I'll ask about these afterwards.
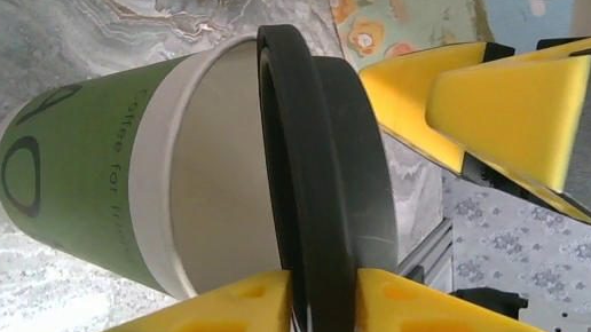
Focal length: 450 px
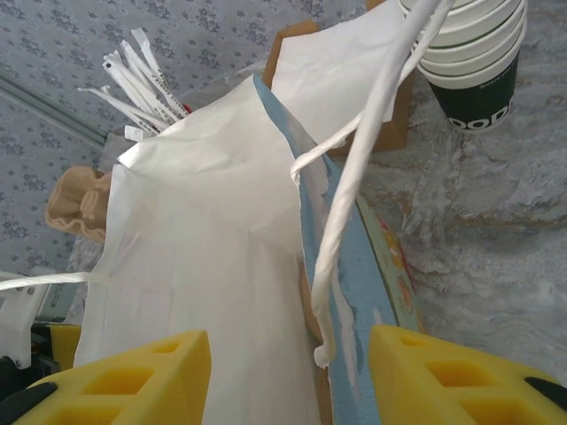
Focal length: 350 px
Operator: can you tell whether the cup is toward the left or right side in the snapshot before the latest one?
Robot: left
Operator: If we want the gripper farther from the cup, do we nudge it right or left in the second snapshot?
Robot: left
